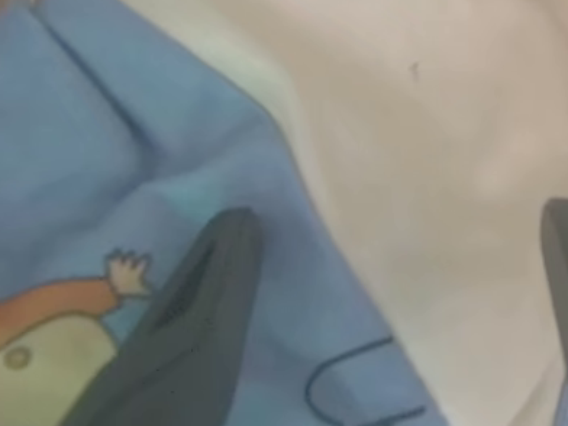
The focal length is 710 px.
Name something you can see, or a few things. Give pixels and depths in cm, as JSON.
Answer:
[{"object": "cream top cloth", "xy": [423, 70], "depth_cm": 13.6}]

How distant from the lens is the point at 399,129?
0.129m

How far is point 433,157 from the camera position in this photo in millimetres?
131

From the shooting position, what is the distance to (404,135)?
0.129m

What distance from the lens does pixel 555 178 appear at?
14.0cm

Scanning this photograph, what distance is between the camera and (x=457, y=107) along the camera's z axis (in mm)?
136

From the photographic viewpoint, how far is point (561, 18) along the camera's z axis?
0.518 ft
